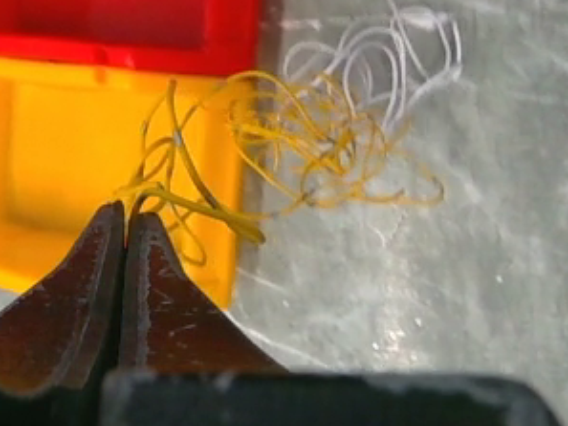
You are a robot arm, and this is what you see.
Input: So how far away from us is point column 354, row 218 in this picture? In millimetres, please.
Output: 394
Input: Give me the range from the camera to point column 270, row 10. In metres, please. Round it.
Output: 0.39
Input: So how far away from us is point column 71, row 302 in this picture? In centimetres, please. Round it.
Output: 9
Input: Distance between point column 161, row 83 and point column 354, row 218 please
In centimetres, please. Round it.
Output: 12
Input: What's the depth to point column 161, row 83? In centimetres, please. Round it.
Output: 34
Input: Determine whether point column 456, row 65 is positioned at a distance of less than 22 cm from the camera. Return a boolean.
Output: false
